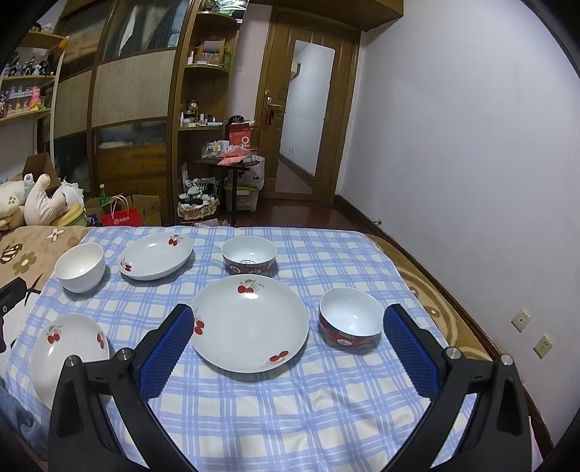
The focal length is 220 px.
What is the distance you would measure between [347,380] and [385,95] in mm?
2005

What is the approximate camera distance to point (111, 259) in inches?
16.50

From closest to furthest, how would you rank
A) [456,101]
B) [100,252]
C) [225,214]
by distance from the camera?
[100,252] → [456,101] → [225,214]

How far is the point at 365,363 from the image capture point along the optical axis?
0.936 feet

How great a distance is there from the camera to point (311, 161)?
222.7 centimetres

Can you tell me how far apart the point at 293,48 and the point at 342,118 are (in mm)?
882

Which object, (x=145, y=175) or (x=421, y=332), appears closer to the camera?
(x=421, y=332)

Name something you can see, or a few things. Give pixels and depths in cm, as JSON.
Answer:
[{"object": "blue-checked cloth", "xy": [253, 417], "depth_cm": 20.9}, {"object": "red-patterned bowl", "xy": [349, 320], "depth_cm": 36.8}]

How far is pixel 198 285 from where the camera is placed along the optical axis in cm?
39.8

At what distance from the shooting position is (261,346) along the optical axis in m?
0.306

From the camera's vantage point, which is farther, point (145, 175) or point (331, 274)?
point (145, 175)

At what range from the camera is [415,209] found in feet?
4.370

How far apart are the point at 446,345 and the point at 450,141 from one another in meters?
1.214

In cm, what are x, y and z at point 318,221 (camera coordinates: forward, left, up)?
(197.6, -26.2, 17.3)

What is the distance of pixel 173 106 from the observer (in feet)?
3.573

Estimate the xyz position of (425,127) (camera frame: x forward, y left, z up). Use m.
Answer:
(1.141, -0.905, 0.749)

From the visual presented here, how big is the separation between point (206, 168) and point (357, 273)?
1501 millimetres

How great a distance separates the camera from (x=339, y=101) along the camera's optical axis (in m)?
1.866
